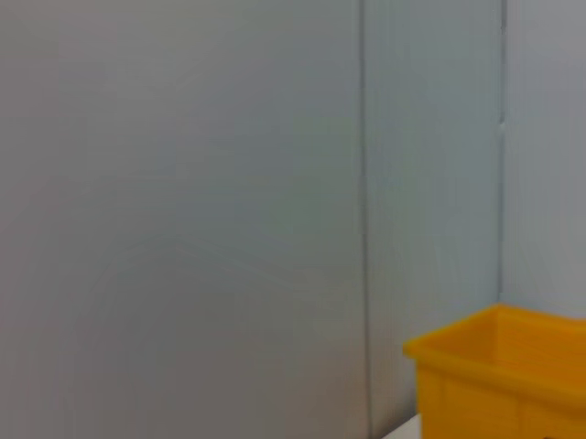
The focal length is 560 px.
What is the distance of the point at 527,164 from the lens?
31.99 inches

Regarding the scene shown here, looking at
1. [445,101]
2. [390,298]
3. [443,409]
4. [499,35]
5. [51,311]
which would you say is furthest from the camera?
[499,35]

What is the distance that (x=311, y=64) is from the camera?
0.444 m

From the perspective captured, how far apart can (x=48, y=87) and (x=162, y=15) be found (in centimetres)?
8.7

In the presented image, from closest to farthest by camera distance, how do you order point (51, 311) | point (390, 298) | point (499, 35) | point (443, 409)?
point (51, 311) → point (443, 409) → point (390, 298) → point (499, 35)

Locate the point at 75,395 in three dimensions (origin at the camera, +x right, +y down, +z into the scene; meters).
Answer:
(-0.114, 0.094, 0.304)

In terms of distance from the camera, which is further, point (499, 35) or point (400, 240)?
point (499, 35)

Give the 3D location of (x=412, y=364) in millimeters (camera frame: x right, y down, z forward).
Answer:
(139, 158, 620)

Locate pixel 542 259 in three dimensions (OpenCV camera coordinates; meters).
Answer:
(0.372, 0.054, 0.819)

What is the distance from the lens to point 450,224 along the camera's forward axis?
2.312 ft

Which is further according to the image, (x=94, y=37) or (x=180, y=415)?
(x=180, y=415)

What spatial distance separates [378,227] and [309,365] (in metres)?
0.159

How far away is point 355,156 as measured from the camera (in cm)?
50.7

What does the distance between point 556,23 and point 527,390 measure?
1.920ft

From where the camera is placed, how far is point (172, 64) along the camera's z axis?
339mm

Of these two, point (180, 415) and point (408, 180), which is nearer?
point (180, 415)

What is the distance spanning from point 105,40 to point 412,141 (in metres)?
0.376

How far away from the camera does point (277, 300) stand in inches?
16.90

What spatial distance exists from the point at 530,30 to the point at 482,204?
25.0 cm

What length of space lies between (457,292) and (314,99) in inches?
15.74

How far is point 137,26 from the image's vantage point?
318 millimetres

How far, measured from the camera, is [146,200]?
33.2 cm

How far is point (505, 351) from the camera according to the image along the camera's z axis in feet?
1.701
